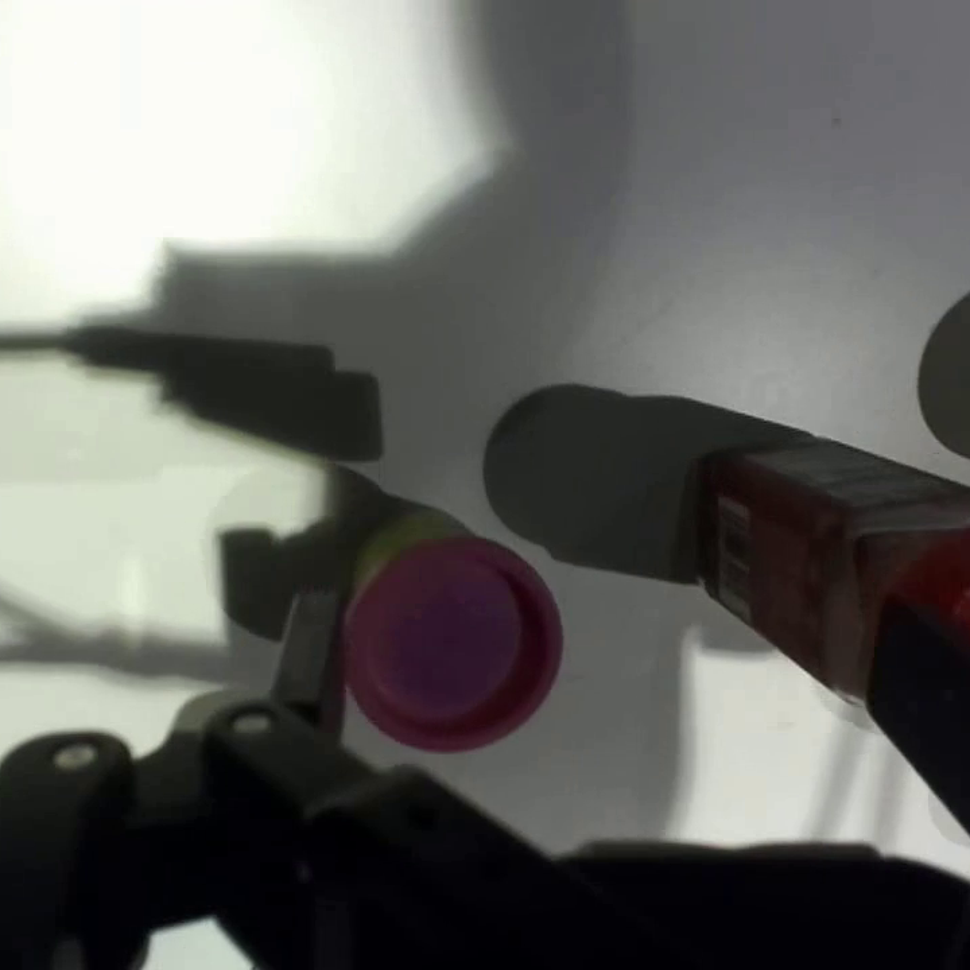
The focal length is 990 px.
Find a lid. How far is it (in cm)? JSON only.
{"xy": [454, 637], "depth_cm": 22.8}
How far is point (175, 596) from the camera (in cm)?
26.8
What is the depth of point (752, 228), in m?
0.268
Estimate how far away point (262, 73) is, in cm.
24.0
